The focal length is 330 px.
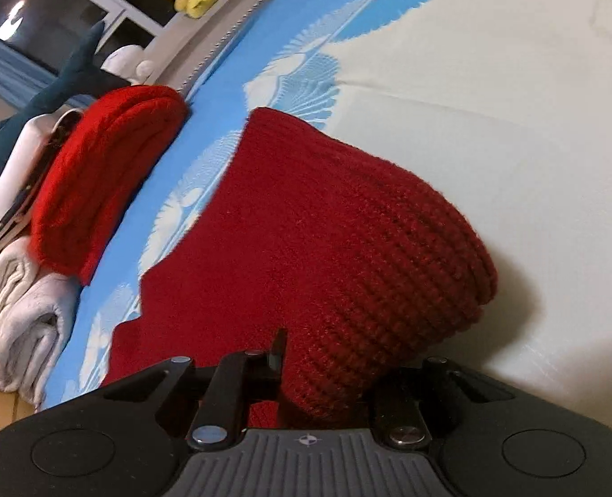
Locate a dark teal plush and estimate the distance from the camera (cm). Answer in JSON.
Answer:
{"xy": [57, 88], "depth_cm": 74.0}

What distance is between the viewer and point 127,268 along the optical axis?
1.973ft

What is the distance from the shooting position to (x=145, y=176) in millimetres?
819

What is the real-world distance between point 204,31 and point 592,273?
1.471 metres

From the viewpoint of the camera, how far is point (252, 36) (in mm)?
822

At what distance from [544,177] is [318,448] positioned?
0.186m

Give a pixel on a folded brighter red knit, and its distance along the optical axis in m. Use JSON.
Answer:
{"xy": [102, 173], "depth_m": 0.739}

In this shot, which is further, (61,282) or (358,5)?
(61,282)

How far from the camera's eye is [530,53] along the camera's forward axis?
0.189m

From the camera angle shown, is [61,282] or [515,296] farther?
[61,282]

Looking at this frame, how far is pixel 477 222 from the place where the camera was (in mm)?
178

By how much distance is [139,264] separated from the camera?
0.559 m

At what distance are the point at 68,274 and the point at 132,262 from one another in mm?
393

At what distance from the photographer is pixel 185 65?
3.753 feet

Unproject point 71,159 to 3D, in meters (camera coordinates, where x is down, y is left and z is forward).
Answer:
(-0.225, 0.582, 0.663)

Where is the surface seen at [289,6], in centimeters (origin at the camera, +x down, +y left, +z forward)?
(-66.7, 4.4, 74.9)

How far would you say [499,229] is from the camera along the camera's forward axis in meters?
0.166

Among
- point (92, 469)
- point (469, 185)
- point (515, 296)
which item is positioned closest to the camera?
point (92, 469)

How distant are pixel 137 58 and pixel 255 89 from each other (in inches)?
37.92

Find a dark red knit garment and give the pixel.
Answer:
[335, 236]
